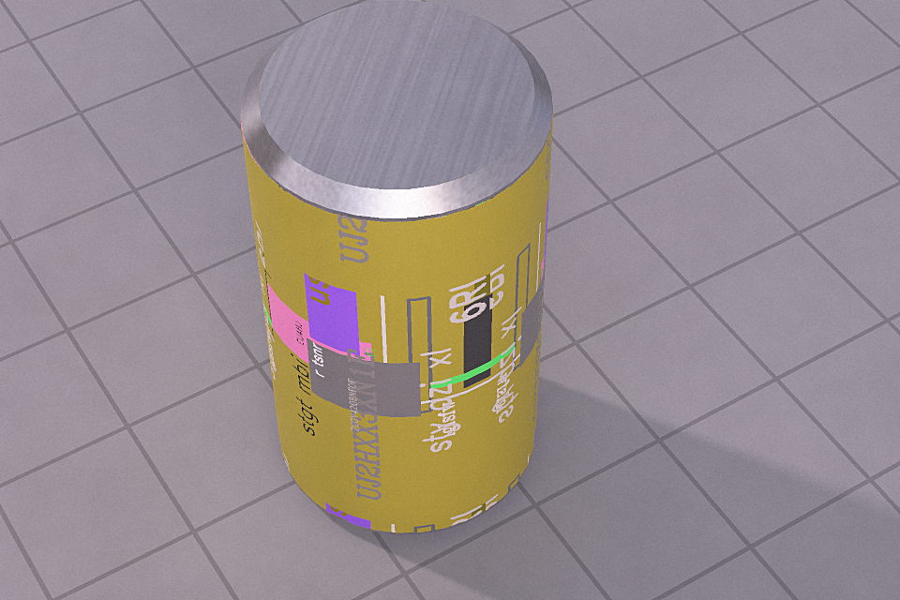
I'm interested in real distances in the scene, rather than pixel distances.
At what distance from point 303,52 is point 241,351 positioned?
0.413 ft

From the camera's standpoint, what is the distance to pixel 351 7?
40.4cm

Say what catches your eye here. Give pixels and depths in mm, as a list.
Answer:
- can [401, 258]: 378 mm

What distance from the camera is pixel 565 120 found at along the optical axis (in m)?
0.556

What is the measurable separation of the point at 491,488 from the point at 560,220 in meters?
0.105

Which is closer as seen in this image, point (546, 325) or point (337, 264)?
point (337, 264)

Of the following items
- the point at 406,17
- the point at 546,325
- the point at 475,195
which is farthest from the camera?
the point at 546,325

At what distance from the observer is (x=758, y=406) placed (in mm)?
486

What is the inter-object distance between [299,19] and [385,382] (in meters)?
0.210

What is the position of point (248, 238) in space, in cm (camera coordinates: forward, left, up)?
(52.5, 5.7, 1.7)

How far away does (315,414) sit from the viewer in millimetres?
429

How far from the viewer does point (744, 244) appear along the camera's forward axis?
523 mm

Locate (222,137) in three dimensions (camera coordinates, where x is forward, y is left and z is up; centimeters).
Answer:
(55.2, 6.8, 4.9)

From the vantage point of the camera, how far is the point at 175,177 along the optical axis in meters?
0.541

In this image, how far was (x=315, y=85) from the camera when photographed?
388 millimetres

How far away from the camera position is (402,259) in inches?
14.87

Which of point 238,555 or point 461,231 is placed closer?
point 461,231

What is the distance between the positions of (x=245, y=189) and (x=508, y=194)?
0.176m
